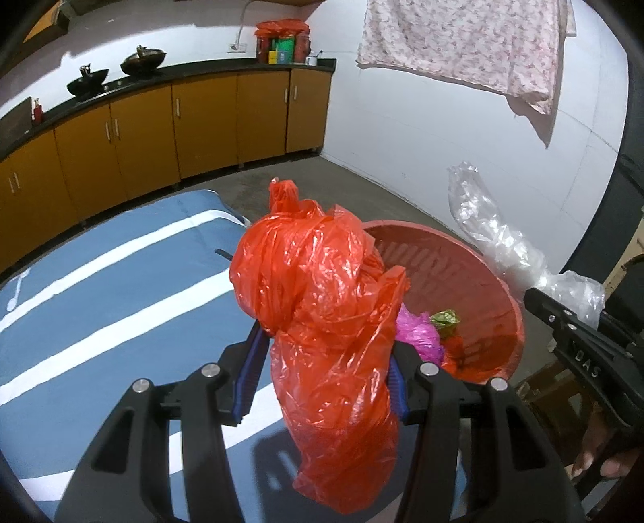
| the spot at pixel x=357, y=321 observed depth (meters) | 0.085 |
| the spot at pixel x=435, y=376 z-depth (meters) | 0.069 |
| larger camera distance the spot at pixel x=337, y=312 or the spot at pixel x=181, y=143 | spot at pixel x=181, y=143 |
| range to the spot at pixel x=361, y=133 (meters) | 1.559 |
